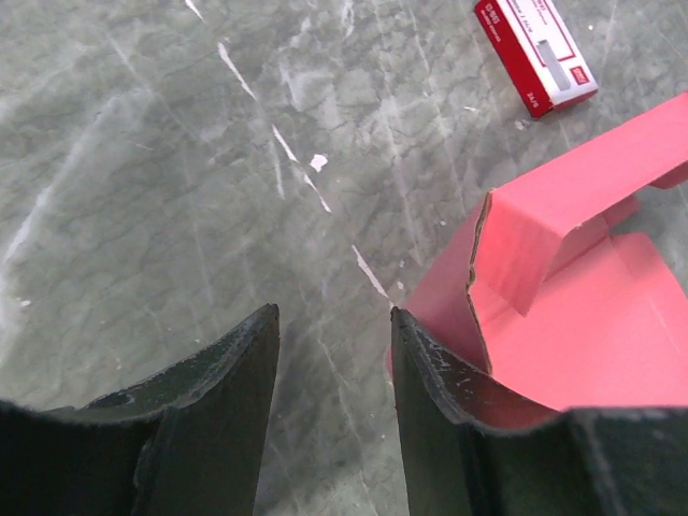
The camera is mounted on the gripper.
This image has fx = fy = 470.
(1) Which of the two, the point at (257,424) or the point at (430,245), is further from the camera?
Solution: the point at (430,245)
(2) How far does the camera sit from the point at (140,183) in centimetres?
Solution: about 16.7 cm
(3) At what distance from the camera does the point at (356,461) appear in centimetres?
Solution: about 16.8 cm
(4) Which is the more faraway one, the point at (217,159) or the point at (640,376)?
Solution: the point at (640,376)
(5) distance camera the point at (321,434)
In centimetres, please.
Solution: about 16.6 cm
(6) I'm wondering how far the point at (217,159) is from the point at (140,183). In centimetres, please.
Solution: about 2.9 cm
